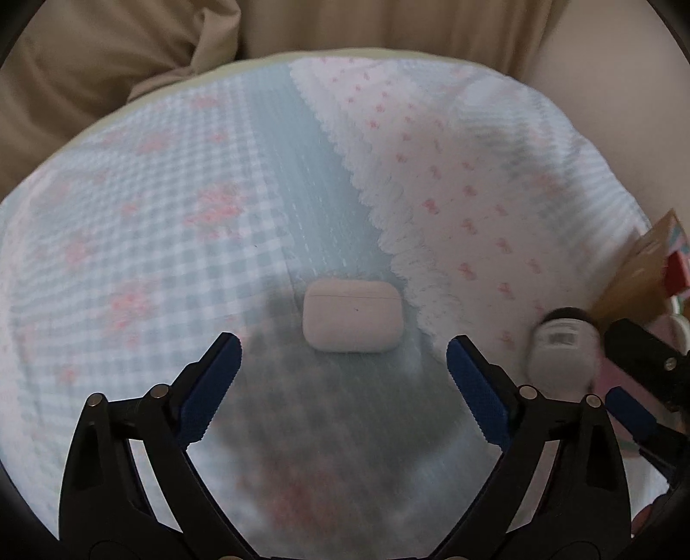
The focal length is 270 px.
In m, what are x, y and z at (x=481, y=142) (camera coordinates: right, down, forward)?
(0.161, -0.146, 0.261)

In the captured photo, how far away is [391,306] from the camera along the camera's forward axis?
153 millimetres

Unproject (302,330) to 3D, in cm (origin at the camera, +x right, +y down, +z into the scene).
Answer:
(-2.4, 3.7, 14.7)

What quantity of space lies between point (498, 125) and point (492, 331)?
29.8cm

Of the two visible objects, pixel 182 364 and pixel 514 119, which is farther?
pixel 514 119

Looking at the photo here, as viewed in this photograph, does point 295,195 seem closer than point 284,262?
No

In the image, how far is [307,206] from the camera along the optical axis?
19.3cm

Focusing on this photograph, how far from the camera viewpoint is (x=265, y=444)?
0.381 feet

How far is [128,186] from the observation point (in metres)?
0.191

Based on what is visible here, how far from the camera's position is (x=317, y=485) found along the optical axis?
4.23 inches

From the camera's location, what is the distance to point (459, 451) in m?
0.121

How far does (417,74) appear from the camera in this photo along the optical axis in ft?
1.107

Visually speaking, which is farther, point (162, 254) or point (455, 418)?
point (162, 254)

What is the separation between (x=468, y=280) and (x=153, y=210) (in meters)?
0.259

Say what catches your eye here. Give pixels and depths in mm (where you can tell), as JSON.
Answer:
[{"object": "white earbud case", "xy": [352, 315], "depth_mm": 144}, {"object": "bed cover", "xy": [173, 259], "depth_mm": 162}, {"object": "beige wall", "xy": [625, 86]}, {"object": "jar", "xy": [563, 353], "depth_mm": 119}]

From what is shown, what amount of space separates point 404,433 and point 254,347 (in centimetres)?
10.0

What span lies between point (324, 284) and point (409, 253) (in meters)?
0.064

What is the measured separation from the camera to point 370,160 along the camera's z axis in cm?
22.4
